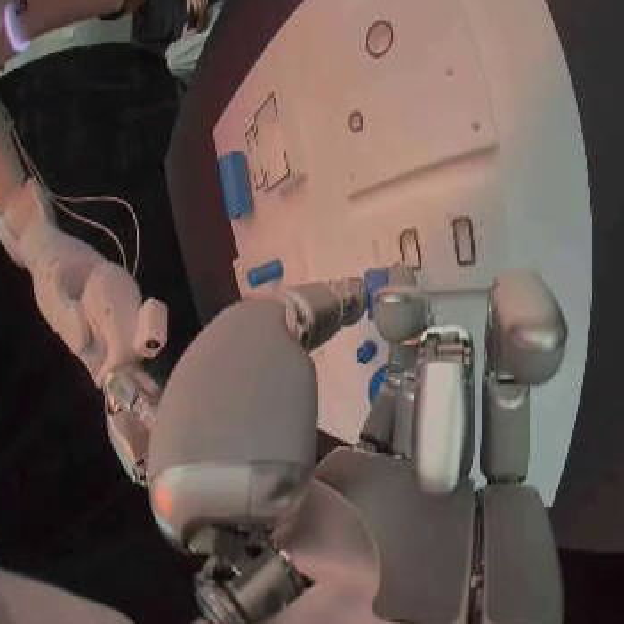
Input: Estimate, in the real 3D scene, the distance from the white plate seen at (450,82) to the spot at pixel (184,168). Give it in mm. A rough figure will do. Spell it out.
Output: Five hundred forty-four millimetres
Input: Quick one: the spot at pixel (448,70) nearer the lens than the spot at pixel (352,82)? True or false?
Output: True
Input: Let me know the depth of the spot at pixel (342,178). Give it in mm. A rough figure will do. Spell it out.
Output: One hundred eighty millimetres
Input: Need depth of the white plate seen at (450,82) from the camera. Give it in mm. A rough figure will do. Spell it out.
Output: One hundred millimetres
